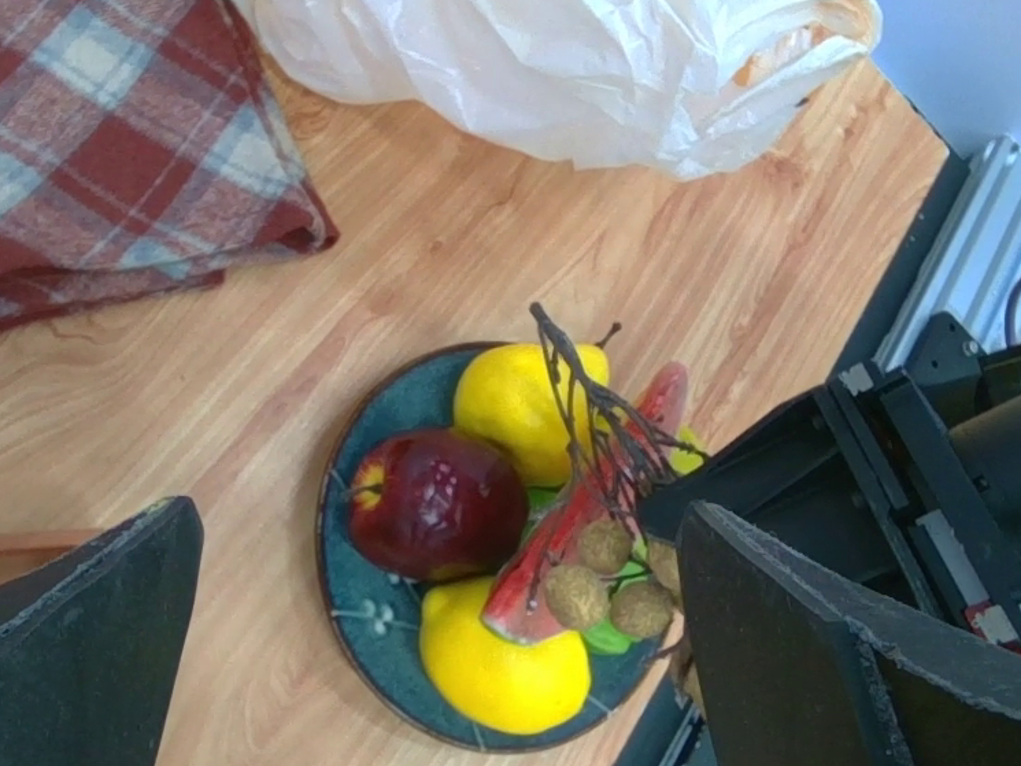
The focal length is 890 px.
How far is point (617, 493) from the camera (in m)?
0.344
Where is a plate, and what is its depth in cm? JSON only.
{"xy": [372, 596], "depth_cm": 43.6}
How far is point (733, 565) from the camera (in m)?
0.124
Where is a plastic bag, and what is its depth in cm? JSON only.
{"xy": [616, 39], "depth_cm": 34.1}
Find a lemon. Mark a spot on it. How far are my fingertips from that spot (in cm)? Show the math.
Where the fingertips would meet: at (438, 529), depth: about 14.9 cm
Lemon: at (513, 685), depth: about 40.6 cm
Forward = object depth - fingertip depth = 40.6 - 14.9 = 25.7 cm
Right of the fingertips: about 3.3 cm
Down from the fingertips: about 10.5 cm
Total distance = sqrt(forward^2 + right^2 + down^2) = sqrt(25.7^2 + 3.3^2 + 10.5^2) = 28.0 cm
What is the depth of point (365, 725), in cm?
43.9
